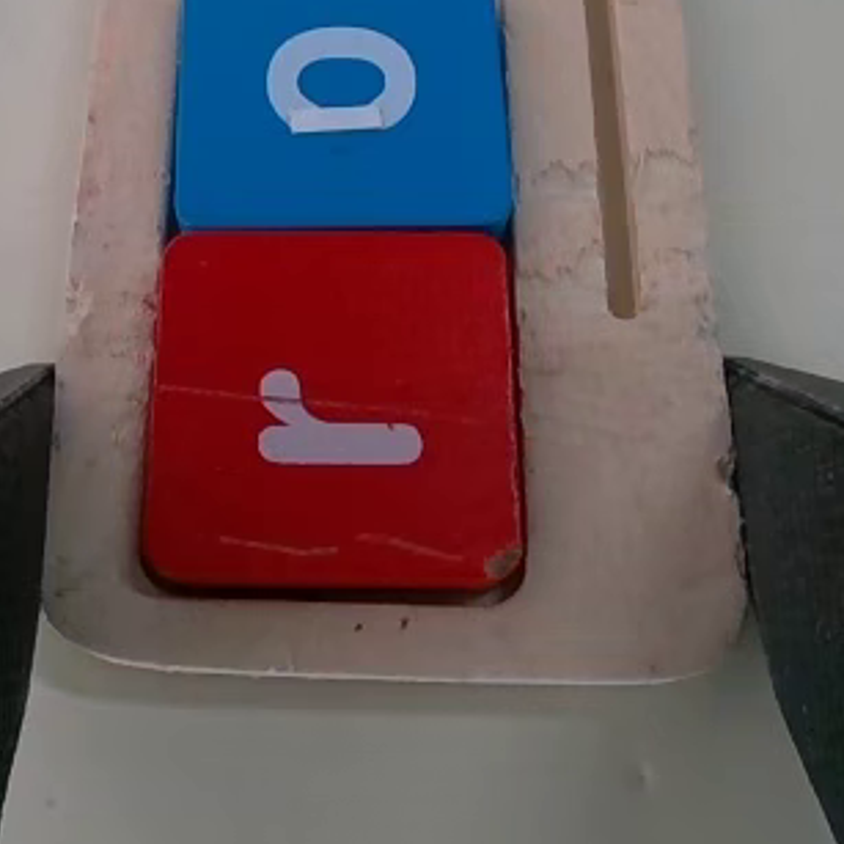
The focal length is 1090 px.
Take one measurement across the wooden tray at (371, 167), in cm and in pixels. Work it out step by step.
Actual size ≈ 6.0 cm
Edge pixels: (83, 167), (696, 167)
Size in the image = 696 - 83 = 613 px
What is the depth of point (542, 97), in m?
0.108
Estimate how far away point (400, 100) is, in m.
0.102
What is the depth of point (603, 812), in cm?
9.3
